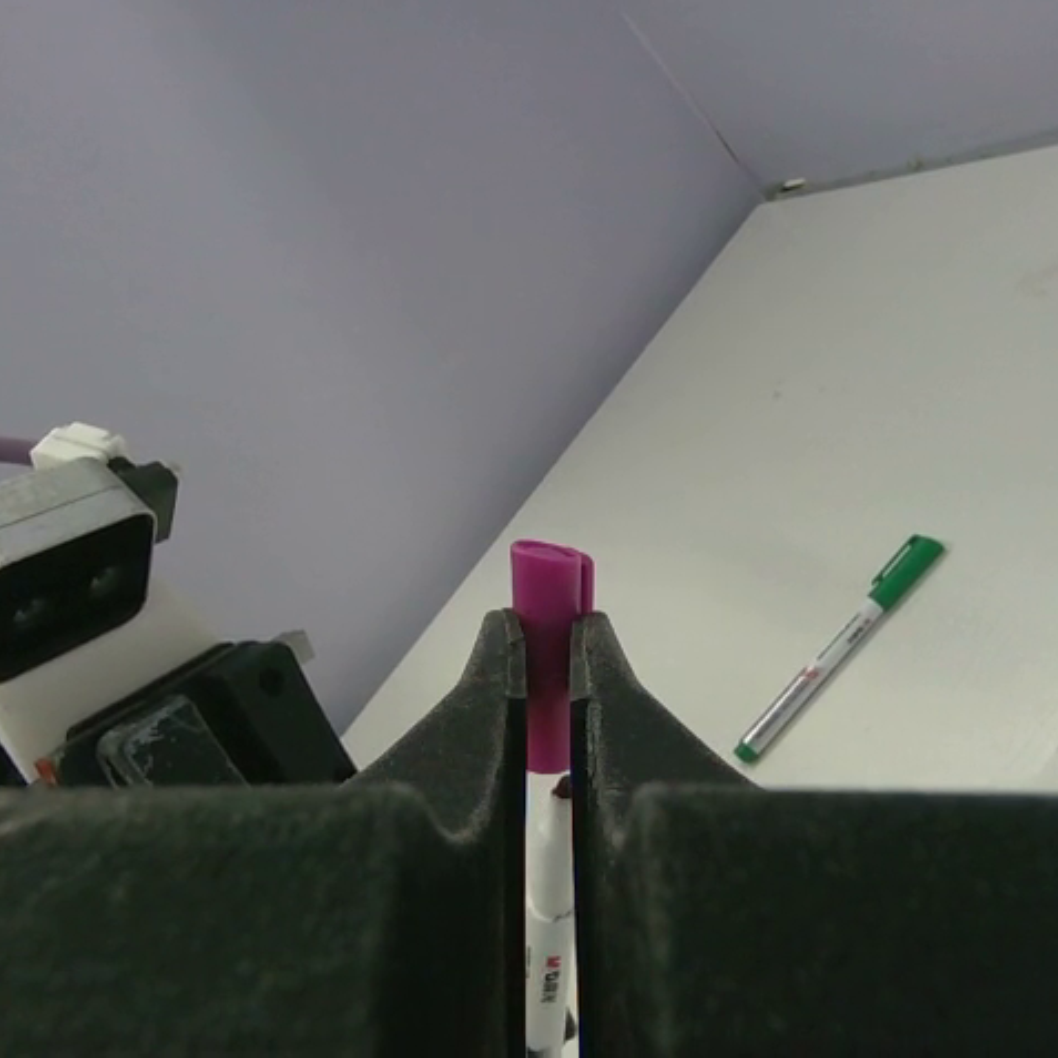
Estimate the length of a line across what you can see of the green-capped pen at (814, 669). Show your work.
Actual span: about 13.8 cm
Edge pixels: (739, 754), (931, 539)
Apparent span = sqrt((931 - 739)^2 + (754 - 539)^2) = 288 px
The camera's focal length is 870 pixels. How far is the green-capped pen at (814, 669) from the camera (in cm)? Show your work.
Depth = focal length * actual span / apparent span = 870 * 13.8 / 288 = 41.7 cm
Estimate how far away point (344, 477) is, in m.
0.761
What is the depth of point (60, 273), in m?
0.644
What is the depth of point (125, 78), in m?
0.633
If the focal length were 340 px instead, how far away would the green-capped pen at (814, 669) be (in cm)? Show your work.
Depth = focal length * actual span / apparent span = 340 * 13.8 / 288 = 16.3 cm
